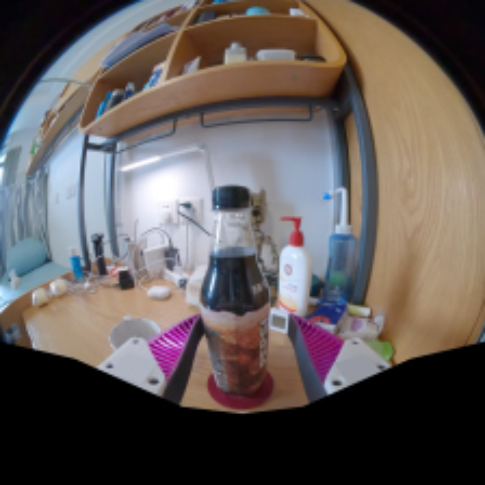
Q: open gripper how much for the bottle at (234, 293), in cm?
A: 5 cm
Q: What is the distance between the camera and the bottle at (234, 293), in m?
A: 0.14 m
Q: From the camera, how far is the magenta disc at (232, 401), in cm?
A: 17 cm
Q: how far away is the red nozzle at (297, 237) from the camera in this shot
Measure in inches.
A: 13 in
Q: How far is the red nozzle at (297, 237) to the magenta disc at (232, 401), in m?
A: 0.29 m
